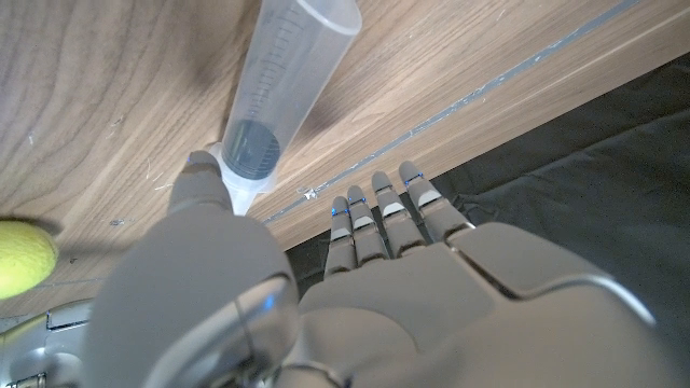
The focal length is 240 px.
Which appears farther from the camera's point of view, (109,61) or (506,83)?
(506,83)

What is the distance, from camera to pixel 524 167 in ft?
1.57

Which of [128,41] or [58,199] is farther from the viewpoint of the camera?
[58,199]

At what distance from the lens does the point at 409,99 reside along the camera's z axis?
0.864ft

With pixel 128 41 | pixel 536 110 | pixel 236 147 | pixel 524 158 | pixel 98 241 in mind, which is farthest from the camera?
pixel 524 158

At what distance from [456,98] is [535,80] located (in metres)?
0.12

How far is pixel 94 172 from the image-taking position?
0.21 meters

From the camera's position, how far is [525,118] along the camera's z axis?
0.41 metres

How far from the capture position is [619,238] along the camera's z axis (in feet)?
1.32

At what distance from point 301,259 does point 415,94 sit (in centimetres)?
61.7

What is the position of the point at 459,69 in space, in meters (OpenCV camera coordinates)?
(0.123, -0.123, 0.245)

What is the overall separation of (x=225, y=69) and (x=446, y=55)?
0.19 m

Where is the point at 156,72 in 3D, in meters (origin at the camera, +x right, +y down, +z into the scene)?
(-0.117, -0.075, 0.153)

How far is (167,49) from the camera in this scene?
14.3 cm

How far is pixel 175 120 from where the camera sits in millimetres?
190

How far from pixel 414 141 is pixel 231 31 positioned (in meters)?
0.28

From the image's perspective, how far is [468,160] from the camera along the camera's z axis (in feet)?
1.71

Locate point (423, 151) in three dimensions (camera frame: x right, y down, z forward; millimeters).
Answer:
(140, -76, 402)

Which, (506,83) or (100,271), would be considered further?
(100,271)

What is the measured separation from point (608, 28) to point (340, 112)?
30.7 centimetres

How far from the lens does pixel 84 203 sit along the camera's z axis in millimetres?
246

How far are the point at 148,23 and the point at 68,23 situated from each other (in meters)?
0.03

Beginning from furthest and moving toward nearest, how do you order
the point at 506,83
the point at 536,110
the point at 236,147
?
the point at 536,110, the point at 506,83, the point at 236,147
